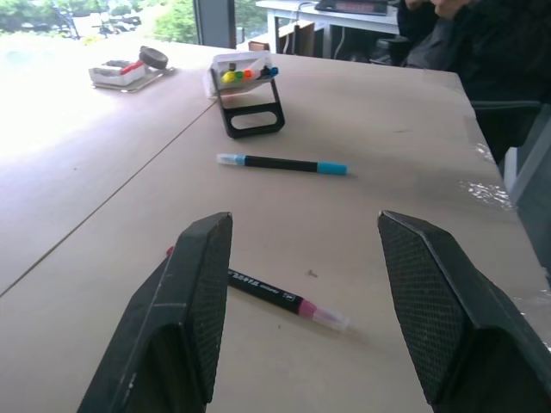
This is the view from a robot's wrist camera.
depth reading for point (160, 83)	57.1 cm
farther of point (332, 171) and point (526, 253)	point (332, 171)
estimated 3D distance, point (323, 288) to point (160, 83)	48.3 cm
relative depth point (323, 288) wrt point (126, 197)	-8.0 cm
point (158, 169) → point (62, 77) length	38.0 cm
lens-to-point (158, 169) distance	37.0 cm
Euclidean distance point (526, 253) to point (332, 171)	18.7 cm
